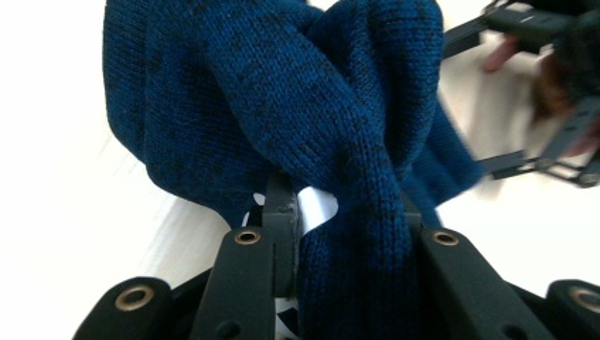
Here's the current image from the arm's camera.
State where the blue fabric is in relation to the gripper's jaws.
The blue fabric is between the gripper's black jaws.
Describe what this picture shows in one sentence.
A black gripper holds a piece of dark blue knitted fabric above a pale surface, with part of another black mechanical device and a blurry hand at the upper right.
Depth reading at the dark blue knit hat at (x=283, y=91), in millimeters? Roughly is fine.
As far as I can tell, the dark blue knit hat at (x=283, y=91) is 82 millimeters from the camera.
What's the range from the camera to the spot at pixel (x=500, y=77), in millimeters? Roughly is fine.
The z-distance from the camera to the spot at pixel (x=500, y=77) is 263 millimeters.
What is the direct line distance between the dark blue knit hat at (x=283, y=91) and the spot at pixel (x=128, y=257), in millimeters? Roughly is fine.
The Euclidean distance from the dark blue knit hat at (x=283, y=91) to the spot at pixel (x=128, y=257) measures 147 millimeters.
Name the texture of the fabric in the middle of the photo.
Ribbed knit
